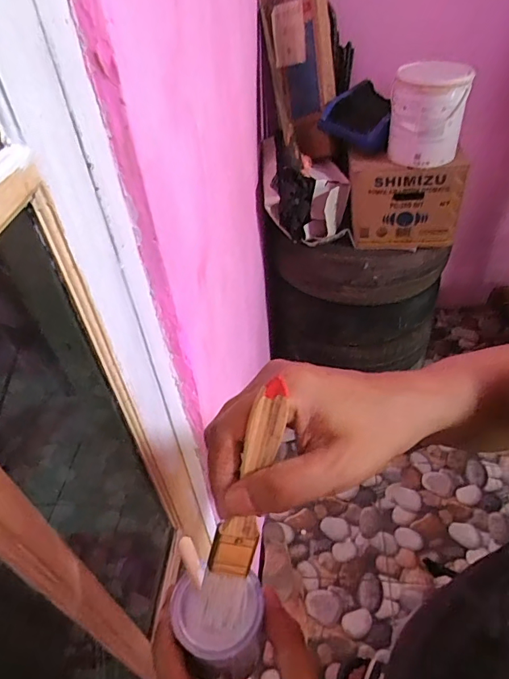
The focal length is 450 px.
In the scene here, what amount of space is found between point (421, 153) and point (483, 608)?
110.6 centimetres

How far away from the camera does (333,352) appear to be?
1.662 metres

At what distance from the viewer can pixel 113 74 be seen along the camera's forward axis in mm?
313

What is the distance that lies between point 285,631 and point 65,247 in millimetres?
278

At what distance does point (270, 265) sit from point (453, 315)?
1.159 metres

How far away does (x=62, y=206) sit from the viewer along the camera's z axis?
284 millimetres

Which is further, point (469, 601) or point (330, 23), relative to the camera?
point (330, 23)

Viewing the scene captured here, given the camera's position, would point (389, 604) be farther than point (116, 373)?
Yes

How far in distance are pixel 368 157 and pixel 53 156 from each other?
1.086 metres

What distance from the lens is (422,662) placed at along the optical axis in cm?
35.1

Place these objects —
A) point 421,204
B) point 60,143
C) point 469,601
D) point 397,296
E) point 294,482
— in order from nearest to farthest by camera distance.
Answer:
point 294,482 < point 60,143 < point 469,601 < point 421,204 < point 397,296

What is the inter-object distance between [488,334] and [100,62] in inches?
81.95

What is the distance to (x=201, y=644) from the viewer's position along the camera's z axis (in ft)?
0.861

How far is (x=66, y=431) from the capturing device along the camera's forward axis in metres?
1.845

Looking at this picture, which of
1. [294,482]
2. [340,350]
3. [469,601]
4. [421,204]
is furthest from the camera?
[340,350]

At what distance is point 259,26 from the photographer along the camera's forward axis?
1.200 meters

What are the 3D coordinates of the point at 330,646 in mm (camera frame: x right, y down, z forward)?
(208, 840, 1247)

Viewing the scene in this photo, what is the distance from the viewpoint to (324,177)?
50.71 inches

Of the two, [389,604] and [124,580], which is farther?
[124,580]

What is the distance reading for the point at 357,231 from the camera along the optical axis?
1294mm

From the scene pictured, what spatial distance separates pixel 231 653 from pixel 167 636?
3.9 centimetres

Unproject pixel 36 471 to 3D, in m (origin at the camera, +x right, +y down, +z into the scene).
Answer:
(-0.898, 0.544, 1.875)

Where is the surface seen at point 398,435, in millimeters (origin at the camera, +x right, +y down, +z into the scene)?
(82, 55, 260)
